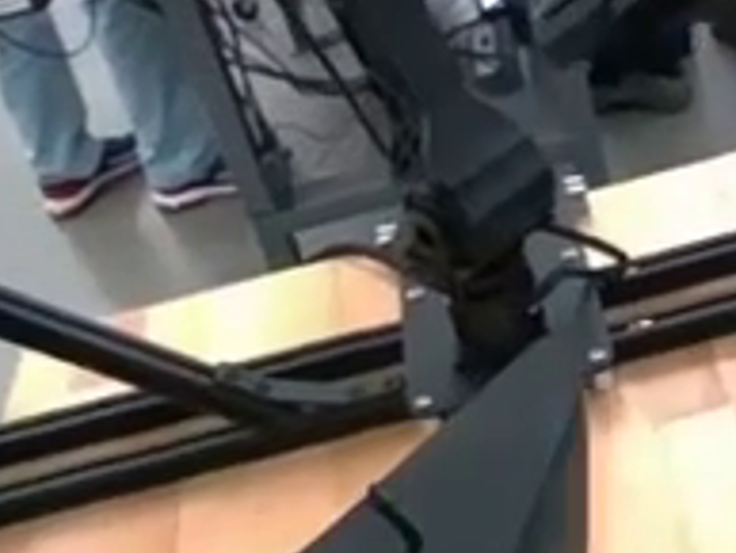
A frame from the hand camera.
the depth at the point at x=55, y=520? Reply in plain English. As far as I can tell, the point at x=55, y=520 is 80.6 cm from the camera.
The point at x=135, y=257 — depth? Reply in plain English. Along the camera's viewing axis, the point at x=135, y=257 is 256.4 cm out.
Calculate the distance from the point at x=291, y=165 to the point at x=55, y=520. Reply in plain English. Between the point at x=291, y=165 and the point at x=55, y=520, the distance is 161.7 cm.
